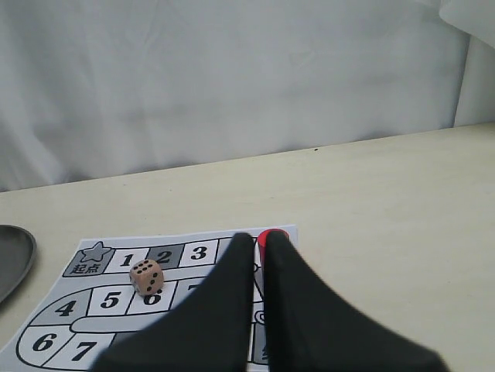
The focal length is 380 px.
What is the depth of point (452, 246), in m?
0.438
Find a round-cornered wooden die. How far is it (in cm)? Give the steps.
Position in the image: (147, 274)
Opposite edges: (140, 261), (153, 293)
Apparent size = √((153 − 140)² + (293 − 261)²) = 35 px
True size ≈ 3.8 cm
Distance from the camera = focal length × true size ÷ apparent size = 380 × 3.8 ÷ 35 = 41.3 cm
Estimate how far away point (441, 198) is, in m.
0.526
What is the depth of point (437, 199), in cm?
52.6
